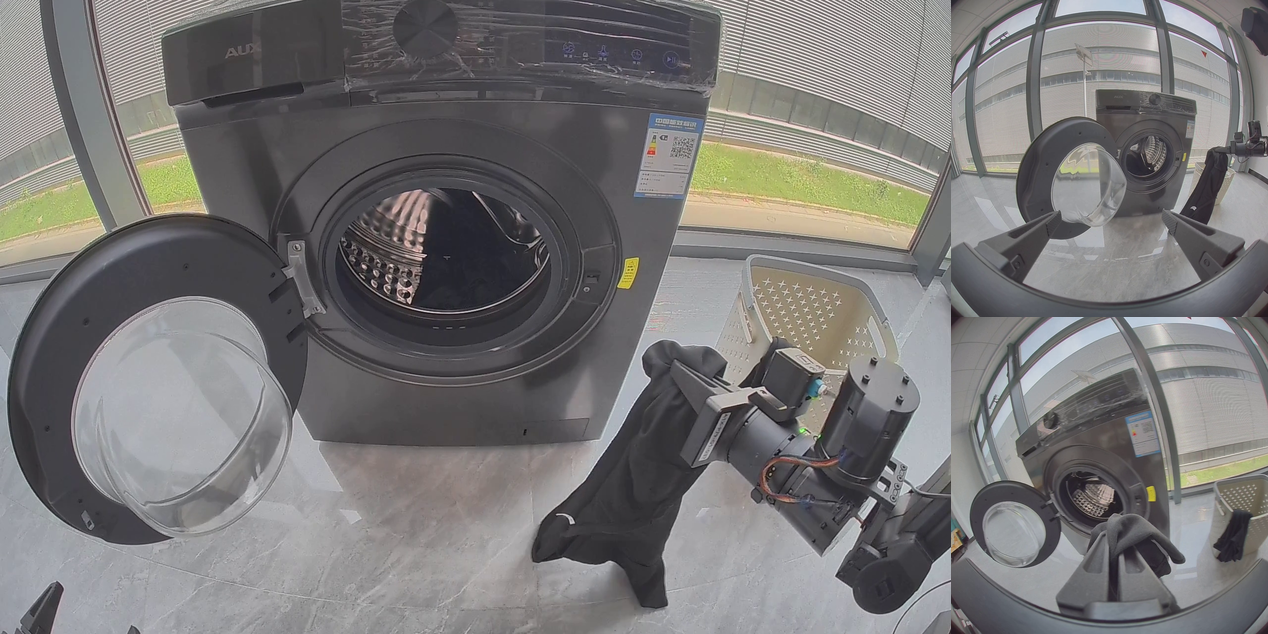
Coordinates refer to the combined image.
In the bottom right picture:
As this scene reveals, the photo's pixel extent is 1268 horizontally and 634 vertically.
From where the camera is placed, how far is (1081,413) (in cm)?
26.7

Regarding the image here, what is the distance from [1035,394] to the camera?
0.989m

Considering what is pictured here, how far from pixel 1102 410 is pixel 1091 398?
48mm

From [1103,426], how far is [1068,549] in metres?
0.923

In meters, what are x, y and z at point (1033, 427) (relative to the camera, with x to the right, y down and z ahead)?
(-0.299, -0.187, 0.344)

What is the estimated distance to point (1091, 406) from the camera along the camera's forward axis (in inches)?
9.99

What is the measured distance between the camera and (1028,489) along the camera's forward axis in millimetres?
390

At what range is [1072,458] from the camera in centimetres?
35.2

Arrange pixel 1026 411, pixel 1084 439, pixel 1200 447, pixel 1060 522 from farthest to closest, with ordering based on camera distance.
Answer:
pixel 1026 411 > pixel 1200 447 > pixel 1060 522 > pixel 1084 439

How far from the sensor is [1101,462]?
0.327 m

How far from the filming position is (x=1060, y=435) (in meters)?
0.316

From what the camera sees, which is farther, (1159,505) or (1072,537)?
(1072,537)

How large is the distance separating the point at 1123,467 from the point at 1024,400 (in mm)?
1726

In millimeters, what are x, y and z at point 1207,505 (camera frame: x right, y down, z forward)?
(796, 246, 668)

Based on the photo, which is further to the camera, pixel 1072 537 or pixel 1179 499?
pixel 1179 499

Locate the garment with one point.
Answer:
(1130,527)

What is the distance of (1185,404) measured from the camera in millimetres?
617

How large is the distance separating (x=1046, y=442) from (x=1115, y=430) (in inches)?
9.95
